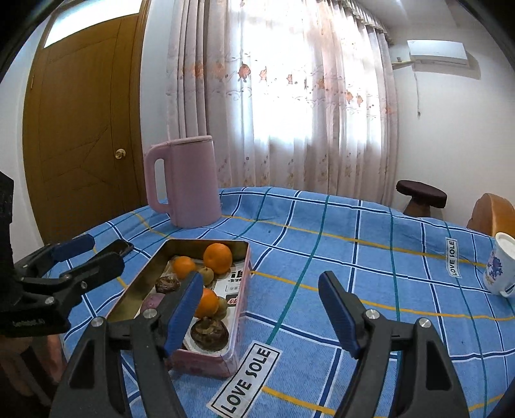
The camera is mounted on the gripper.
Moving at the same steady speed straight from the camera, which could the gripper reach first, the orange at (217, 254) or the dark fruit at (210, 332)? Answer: the dark fruit
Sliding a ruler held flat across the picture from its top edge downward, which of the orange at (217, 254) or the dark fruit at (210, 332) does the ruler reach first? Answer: the orange
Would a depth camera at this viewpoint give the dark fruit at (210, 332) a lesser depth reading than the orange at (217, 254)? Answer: yes
